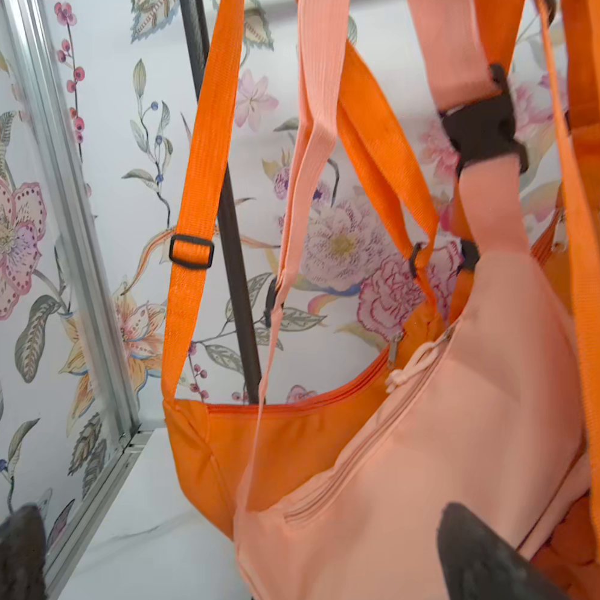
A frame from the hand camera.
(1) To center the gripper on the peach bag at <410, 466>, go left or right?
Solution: I'd say right.
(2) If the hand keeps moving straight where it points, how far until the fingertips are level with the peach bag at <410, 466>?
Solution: 14.3 cm more.
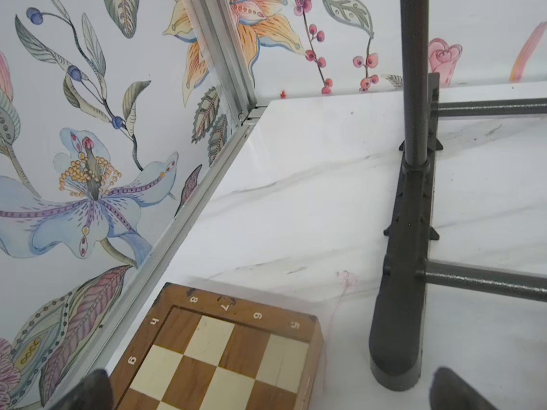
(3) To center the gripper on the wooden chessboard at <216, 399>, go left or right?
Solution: I'd say left.
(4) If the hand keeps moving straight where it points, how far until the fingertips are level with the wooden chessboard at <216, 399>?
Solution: 5.0 cm more.
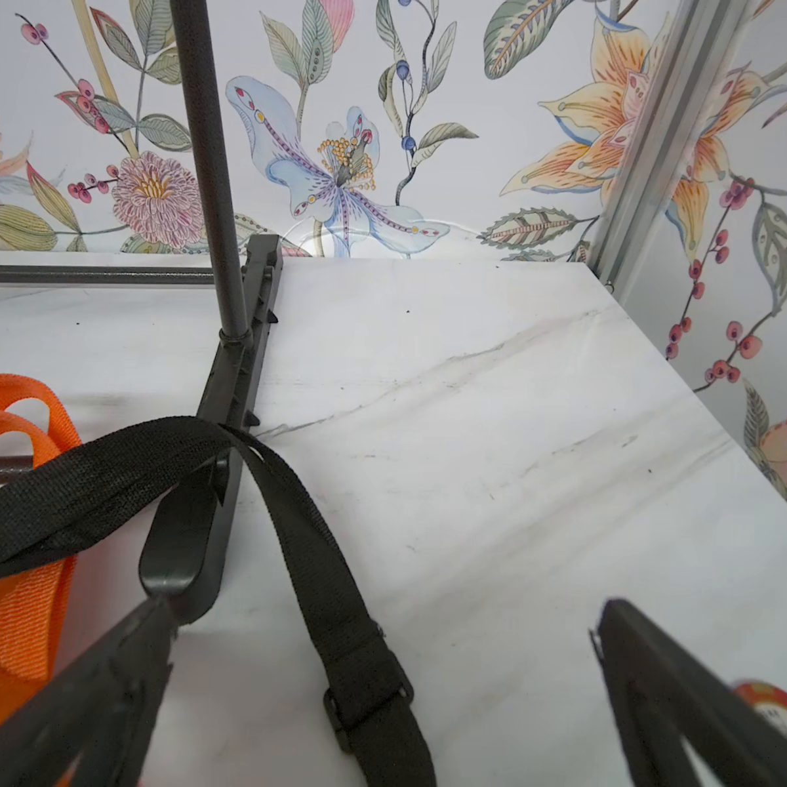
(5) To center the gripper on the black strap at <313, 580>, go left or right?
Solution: I'd say left.
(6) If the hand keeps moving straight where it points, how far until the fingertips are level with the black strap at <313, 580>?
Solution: 6.9 cm more.
